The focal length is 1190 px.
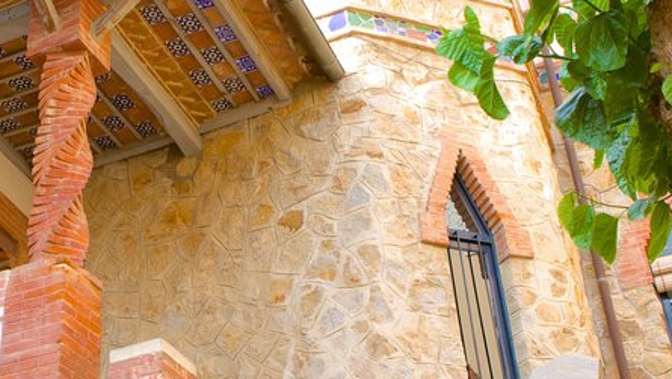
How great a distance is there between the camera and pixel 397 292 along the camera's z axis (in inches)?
360

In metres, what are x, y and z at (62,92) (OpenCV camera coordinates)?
(-1.71, -0.60, 7.33)

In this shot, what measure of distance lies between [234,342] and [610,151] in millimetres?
5594

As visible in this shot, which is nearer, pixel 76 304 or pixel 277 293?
pixel 76 304

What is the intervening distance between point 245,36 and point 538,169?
9.67 feet

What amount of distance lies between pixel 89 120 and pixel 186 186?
3.28 ft

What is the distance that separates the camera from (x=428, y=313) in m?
9.15

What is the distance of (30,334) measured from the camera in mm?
6652

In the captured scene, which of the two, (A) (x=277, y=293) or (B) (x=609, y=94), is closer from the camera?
(B) (x=609, y=94)

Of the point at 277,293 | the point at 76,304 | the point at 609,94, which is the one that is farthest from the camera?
the point at 277,293

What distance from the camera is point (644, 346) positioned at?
1104 cm

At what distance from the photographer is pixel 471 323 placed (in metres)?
9.65

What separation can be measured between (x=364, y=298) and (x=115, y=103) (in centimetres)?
265

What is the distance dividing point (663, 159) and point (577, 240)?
1.39 ft

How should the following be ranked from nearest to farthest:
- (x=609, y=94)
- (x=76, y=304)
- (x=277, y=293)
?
1. (x=609, y=94)
2. (x=76, y=304)
3. (x=277, y=293)

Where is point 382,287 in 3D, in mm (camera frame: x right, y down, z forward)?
(345, 742, 9142)

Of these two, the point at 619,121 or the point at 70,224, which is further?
the point at 70,224

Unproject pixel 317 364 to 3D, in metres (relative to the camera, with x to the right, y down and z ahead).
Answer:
(-0.14, 1.30, 8.92)

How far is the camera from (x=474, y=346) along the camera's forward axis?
375 inches

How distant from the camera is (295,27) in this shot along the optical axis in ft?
30.7

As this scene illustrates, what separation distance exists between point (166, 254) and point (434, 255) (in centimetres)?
224

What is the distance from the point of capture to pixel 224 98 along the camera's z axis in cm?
1005

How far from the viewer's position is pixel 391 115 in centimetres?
1005
